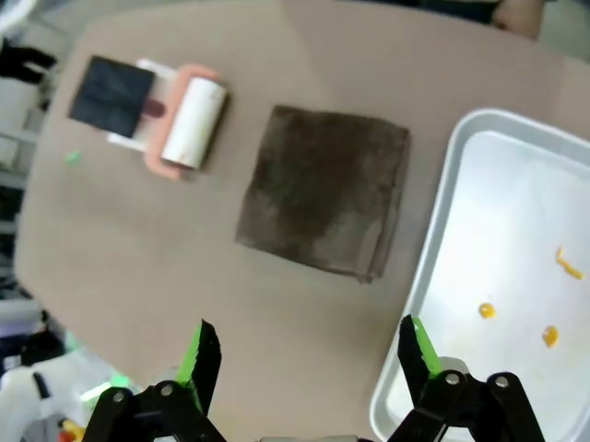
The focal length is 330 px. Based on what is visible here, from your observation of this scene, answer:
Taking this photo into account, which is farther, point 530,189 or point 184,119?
point 184,119

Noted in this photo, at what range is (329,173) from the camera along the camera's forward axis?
34.5cm

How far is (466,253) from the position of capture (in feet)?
0.993

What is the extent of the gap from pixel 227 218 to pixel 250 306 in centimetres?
10.6

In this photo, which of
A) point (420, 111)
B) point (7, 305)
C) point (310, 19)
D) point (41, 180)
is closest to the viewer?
point (420, 111)

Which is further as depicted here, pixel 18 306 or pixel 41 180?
pixel 18 306

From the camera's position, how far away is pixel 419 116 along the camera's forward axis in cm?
32.9

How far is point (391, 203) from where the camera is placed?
32.0 cm

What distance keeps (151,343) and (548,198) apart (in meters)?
0.517

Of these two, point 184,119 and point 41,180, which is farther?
point 41,180

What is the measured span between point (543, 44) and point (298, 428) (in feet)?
1.802

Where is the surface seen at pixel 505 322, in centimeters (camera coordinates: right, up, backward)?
(21.3, -9.5, -28.3)

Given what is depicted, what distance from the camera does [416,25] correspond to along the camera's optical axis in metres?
0.335

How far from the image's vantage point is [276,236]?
356 millimetres

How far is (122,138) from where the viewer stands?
0.354 meters

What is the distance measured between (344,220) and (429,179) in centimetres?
9.8

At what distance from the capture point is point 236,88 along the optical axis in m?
0.404

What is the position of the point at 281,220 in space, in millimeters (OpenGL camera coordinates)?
(-14, 9, -357)

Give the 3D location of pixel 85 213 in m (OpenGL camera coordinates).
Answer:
(-0.347, 0.026, -0.483)

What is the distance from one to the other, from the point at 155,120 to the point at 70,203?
0.286 meters

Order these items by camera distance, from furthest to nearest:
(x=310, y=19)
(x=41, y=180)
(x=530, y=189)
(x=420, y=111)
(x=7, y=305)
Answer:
1. (x=7, y=305)
2. (x=41, y=180)
3. (x=310, y=19)
4. (x=420, y=111)
5. (x=530, y=189)

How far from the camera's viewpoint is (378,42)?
348mm

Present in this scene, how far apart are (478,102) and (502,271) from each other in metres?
0.180
